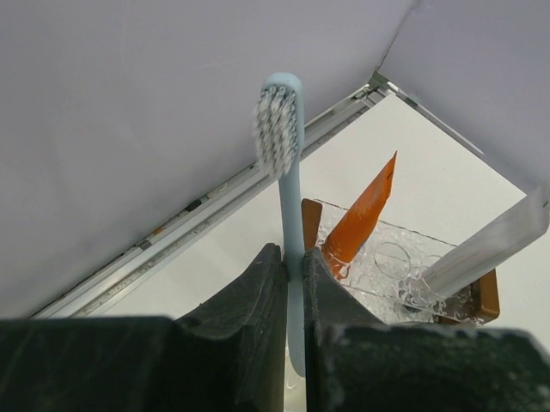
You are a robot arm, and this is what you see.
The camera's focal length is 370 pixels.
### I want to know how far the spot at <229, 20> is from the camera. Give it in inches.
about 11in

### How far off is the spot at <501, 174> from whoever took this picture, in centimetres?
about 54cm

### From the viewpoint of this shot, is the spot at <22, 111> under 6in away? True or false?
false

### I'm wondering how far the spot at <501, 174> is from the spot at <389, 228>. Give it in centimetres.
about 32cm

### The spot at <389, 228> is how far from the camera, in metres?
about 0.34m

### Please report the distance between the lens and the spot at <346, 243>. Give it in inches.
about 12in

